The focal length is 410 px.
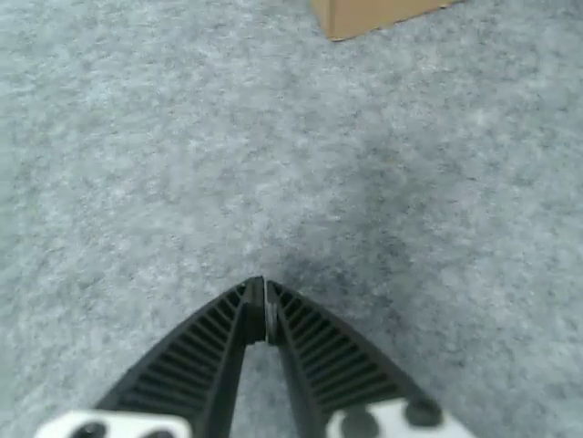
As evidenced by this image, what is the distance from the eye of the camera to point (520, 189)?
0.604ft

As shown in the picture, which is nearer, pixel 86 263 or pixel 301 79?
pixel 86 263

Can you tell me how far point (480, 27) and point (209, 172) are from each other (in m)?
0.162

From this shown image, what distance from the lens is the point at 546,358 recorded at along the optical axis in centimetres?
15.8

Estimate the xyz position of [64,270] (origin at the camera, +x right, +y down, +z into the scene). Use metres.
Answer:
(-0.096, 0.022, 0.177)

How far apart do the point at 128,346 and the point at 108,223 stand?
5.5 centimetres

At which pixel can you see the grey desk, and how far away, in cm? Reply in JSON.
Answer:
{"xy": [410, 182], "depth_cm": 18.7}

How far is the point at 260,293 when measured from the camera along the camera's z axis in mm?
125

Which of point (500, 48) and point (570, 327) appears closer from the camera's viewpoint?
point (570, 327)

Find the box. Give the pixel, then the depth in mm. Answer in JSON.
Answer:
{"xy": [373, 14], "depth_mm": 209}

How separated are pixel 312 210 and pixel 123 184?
8.8 centimetres

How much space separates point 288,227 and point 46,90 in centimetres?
14.7

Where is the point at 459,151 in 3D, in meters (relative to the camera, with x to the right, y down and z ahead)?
(0.079, -0.032, 0.192)

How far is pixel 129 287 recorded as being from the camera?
17.3cm

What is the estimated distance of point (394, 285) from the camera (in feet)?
0.557

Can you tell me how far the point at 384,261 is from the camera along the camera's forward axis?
174mm

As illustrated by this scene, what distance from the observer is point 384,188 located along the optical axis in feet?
0.610

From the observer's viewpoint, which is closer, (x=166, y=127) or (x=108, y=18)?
(x=166, y=127)

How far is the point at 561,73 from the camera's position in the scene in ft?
0.677
